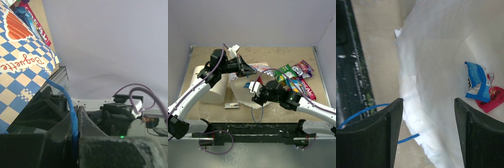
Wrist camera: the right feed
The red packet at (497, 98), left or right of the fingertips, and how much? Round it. right by 19cm
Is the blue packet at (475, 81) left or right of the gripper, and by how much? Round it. right by 12cm
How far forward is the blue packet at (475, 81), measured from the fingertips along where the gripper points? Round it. about 16cm
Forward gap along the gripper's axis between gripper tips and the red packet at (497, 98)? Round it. about 13cm
